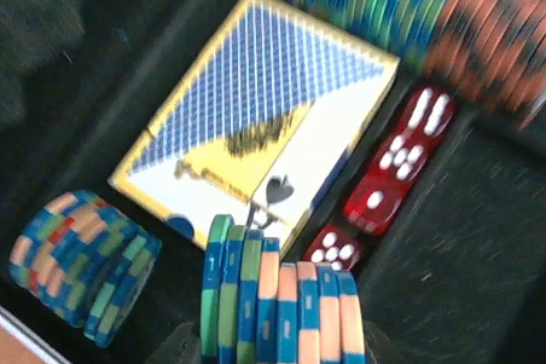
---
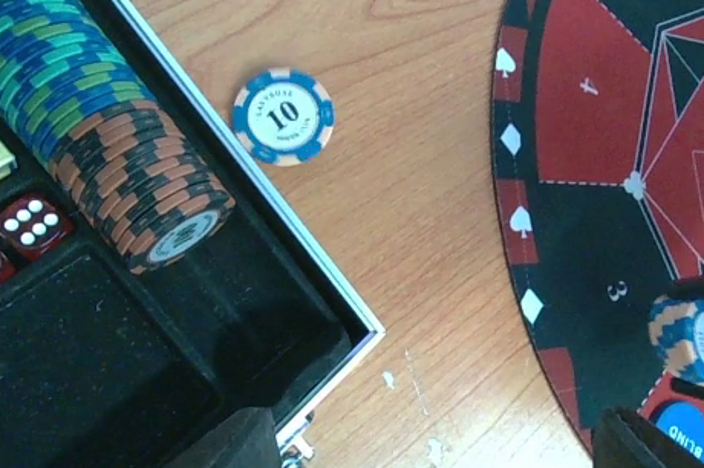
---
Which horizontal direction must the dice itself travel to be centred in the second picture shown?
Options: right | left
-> right
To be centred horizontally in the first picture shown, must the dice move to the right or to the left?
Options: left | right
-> left
